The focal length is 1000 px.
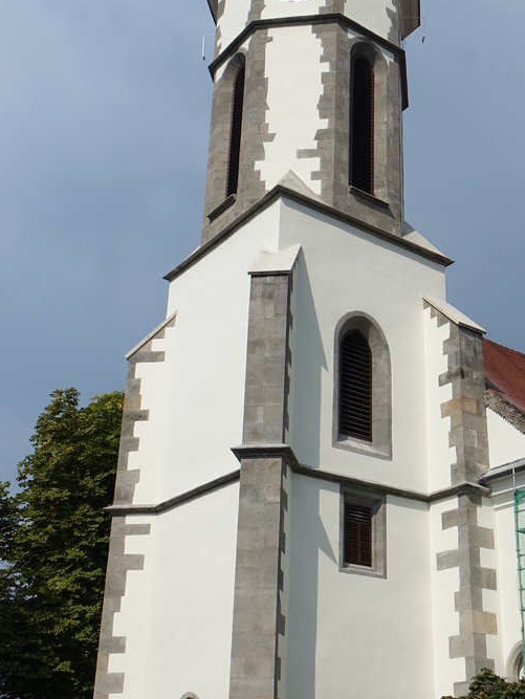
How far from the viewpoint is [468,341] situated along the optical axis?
747 inches

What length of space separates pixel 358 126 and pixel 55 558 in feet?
39.3

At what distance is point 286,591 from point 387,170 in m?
9.77

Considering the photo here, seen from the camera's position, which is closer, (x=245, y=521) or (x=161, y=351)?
(x=245, y=521)

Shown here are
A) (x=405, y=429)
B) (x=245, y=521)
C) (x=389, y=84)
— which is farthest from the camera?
(x=389, y=84)

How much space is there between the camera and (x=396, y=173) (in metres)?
21.3

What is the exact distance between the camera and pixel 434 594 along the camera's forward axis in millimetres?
17415

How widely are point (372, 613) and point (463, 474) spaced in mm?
3037

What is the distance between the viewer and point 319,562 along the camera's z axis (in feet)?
53.3

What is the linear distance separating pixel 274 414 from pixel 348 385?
2.60 metres

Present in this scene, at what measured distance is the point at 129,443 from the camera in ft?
65.3

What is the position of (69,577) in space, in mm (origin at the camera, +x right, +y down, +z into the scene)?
(-4315, 5143, 22901)

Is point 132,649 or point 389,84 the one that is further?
point 389,84

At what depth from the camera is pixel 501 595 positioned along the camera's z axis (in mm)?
16983

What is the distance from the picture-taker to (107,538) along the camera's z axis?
2373 centimetres

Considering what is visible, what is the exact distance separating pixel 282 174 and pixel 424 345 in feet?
14.7

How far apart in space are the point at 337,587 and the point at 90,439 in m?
10.5

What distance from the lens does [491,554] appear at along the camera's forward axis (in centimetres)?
1734

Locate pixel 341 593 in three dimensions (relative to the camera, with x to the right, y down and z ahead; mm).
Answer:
(1291, 3997, 16301)

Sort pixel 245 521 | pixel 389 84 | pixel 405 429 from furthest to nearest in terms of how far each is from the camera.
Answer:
pixel 389 84 → pixel 405 429 → pixel 245 521

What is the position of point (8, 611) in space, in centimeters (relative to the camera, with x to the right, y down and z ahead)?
(-554, 575, 2243)

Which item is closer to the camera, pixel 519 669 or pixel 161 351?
pixel 519 669

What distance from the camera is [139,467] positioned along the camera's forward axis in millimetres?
19580
